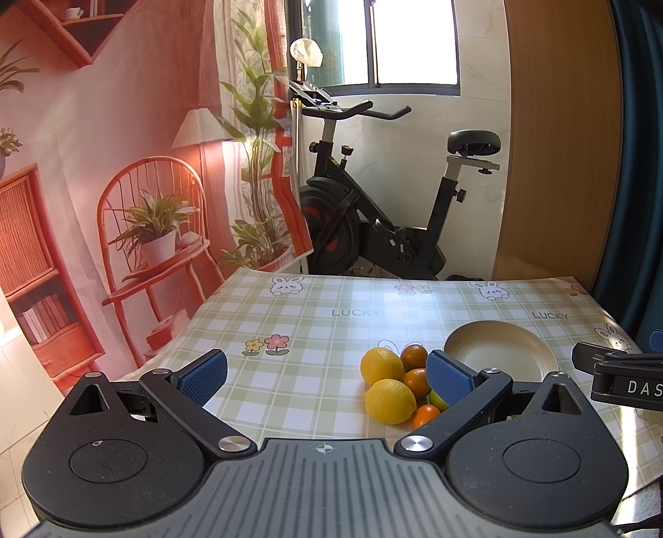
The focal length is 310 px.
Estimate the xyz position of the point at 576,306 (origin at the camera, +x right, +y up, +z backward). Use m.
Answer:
(0.560, -0.059, -0.521)

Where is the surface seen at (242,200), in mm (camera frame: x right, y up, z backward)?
(-321, 311, -1163)

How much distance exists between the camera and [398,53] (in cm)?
125.8

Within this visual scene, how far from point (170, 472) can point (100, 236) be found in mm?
864

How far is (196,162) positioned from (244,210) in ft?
1.063

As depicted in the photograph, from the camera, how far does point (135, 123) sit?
2.191 ft

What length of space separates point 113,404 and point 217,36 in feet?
3.839

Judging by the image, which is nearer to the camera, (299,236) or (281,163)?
(281,163)

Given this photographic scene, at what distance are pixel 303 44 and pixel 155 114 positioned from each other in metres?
1.140

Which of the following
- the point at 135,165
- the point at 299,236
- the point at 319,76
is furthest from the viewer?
the point at 319,76

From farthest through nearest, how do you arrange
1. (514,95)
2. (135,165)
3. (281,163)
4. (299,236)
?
(299,236) > (281,163) > (135,165) > (514,95)

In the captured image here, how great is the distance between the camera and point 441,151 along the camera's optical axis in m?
1.284

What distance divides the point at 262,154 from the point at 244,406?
1.034m

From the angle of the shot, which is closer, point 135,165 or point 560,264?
point 560,264

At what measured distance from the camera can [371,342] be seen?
0.499 meters

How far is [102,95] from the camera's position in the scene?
1.811 feet

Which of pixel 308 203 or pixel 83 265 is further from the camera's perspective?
pixel 308 203

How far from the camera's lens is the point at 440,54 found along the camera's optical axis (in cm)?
114.7

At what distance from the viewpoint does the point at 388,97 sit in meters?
1.268

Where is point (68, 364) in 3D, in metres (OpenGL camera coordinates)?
(-0.735, -0.244, -0.640)

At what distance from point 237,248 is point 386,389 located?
94.4cm

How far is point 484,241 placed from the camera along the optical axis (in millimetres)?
1425

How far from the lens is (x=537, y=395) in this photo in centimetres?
7.1
